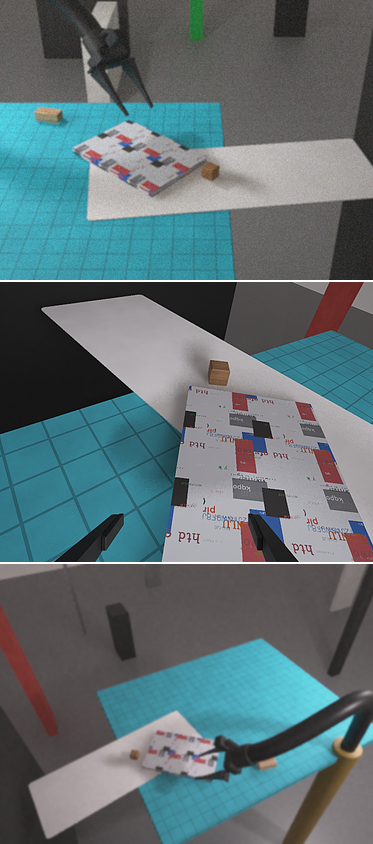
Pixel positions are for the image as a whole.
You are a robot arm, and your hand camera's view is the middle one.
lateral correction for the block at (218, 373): right
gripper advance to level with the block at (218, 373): 17.9 cm
